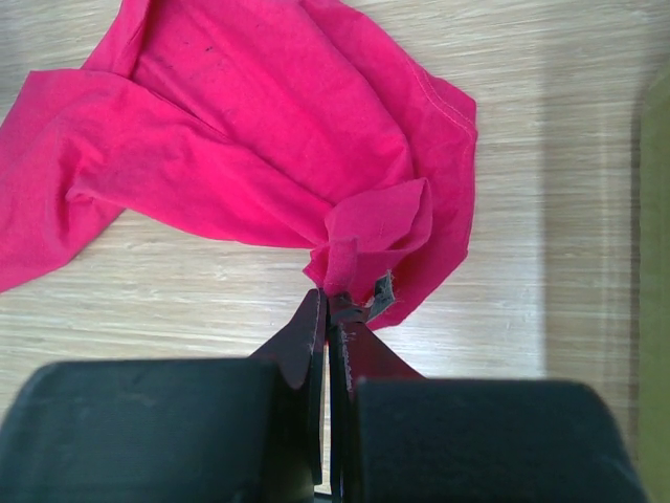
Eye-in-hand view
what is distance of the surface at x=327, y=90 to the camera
32.2 cm

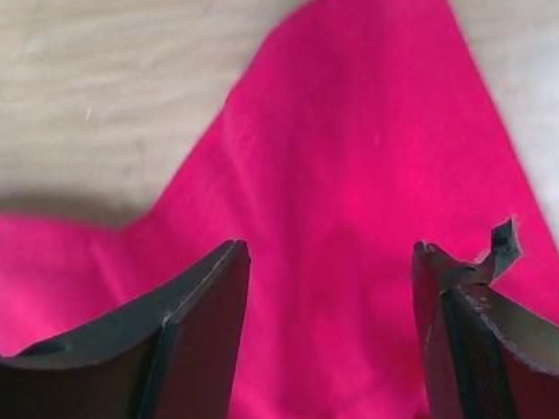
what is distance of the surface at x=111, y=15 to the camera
22.2 cm

